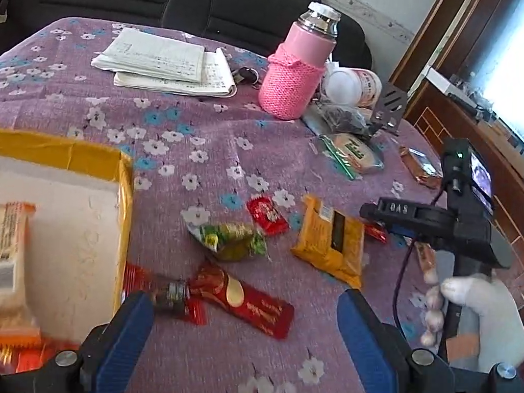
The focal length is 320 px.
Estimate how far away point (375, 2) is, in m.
1.391
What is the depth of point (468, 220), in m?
0.211
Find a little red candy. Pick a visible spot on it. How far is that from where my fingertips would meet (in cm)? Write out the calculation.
Where the fingertips would meet: pixel (244, 293), depth ≈ 13.1 cm
Little red candy: pixel (268, 213), depth ≈ 29.7 cm
Ahead = object depth - fingertip depth = 29.7 - 13.1 = 16.6 cm
Right of the fingertips ≈ 2.2 cm
Down from the fingertips ≈ -3.3 cm
Total distance = sqrt(ahead^2 + right^2 + down^2) = sqrt(16.6^2 + 2.2^2 + (-3.3)^2) = 17.1 cm
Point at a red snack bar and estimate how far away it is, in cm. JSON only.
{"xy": [245, 297], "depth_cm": 23.4}
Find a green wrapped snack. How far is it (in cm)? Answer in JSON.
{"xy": [231, 239], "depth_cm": 24.2}
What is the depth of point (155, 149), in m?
0.320
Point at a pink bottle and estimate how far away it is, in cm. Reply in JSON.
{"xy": [301, 68], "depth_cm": 40.0}
